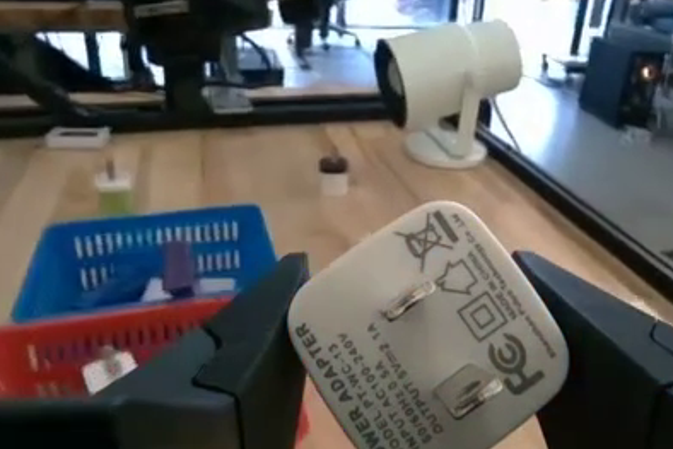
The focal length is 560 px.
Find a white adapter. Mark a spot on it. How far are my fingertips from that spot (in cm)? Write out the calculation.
Where the fingertips would meet: at (422, 282), depth ~ 10.9 cm
White adapter: at (429, 338), depth ~ 7.7 cm
Ahead = object depth - fingertip depth = 7.7 - 10.9 = -3.2 cm
Right of the fingertips ~ -0.2 cm
Down from the fingertips ~ 0.3 cm
Straight-line distance = sqrt(ahead**2 + right**2 + down**2) = sqrt((-3.2)**2 + (-0.2)**2 + 0.3**2) = 3.2 cm
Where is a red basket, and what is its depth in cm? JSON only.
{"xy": [31, 361], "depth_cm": 30.4}
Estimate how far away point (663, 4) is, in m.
3.559
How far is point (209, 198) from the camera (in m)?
0.567
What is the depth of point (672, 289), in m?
0.451
